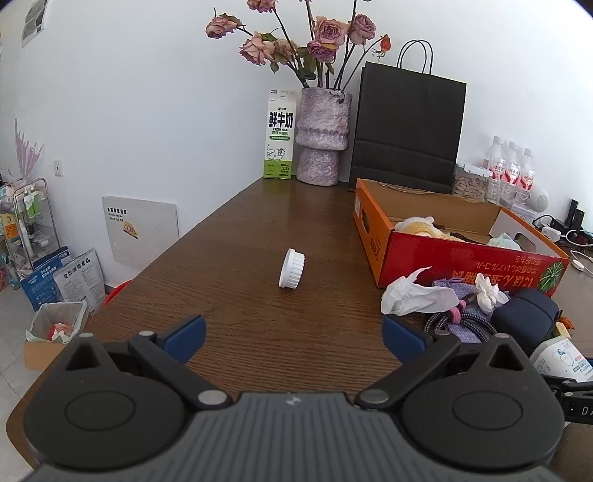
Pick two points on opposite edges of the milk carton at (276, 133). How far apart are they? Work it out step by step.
True size: about 6.8 cm
Opposite edges: (266, 133), (294, 135)
Apparent size = sqrt((294 - 266)^2 + (135 - 133)^2) = 28 px
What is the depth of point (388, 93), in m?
0.54
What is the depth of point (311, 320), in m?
0.25
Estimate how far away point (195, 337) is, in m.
0.12
